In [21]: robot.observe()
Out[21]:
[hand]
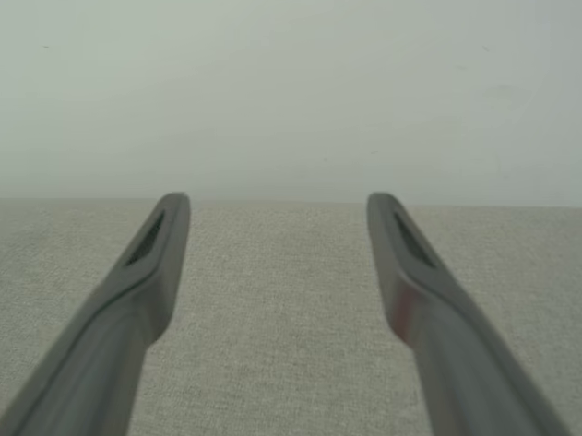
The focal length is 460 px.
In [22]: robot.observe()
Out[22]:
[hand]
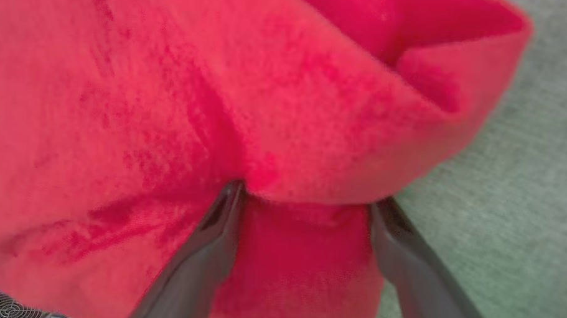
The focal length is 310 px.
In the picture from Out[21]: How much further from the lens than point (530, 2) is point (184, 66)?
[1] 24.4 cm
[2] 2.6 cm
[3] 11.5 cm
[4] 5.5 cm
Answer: [3]
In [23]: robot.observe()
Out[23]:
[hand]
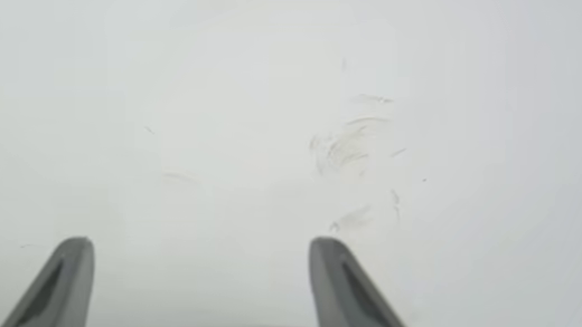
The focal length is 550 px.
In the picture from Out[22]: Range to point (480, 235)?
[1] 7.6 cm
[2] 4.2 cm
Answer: [1]
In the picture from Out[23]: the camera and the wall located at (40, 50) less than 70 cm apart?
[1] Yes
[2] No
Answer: [1]
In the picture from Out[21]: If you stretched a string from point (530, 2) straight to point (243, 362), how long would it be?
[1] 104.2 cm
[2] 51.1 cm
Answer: [2]
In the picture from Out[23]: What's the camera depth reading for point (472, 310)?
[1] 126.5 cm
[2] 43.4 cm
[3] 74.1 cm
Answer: [3]
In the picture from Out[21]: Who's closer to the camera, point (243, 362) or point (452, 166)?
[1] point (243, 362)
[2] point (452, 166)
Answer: [1]
